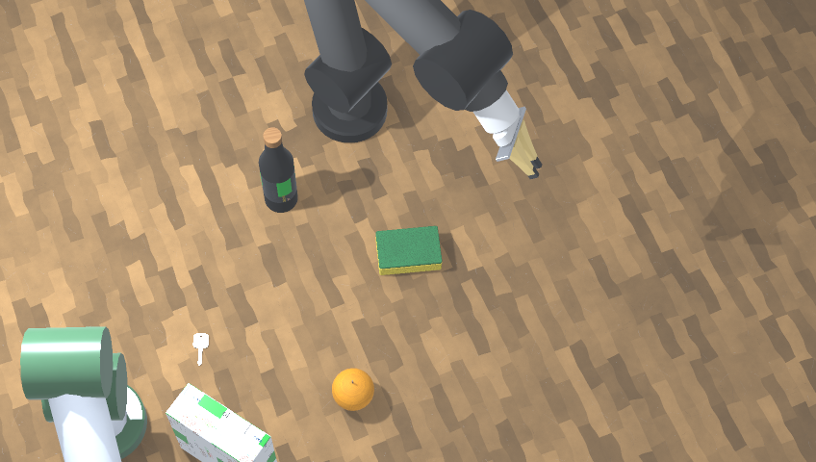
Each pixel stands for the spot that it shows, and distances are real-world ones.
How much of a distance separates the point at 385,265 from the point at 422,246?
0.074 m

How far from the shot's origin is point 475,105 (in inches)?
86.07

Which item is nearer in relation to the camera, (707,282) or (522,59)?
(707,282)

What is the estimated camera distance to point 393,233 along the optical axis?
8.198 feet

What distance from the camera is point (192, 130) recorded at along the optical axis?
2619 millimetres

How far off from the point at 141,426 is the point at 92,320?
0.747ft

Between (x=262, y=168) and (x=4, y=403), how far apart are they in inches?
23.03

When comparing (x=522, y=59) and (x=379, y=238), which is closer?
(x=379, y=238)

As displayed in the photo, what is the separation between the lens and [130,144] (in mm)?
2604

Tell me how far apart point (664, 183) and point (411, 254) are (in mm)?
489

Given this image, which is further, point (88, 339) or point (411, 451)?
point (411, 451)

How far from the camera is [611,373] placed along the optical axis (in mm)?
2430

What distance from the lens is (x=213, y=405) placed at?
2.199 m

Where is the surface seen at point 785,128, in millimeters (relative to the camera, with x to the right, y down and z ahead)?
(701, -190, 2641)

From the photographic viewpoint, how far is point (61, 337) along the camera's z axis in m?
2.054

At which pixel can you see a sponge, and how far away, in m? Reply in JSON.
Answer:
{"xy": [408, 250], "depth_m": 2.485}

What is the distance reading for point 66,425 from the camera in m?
2.073

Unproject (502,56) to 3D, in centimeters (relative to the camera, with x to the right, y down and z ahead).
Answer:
(14.4, -26.5, 216.4)
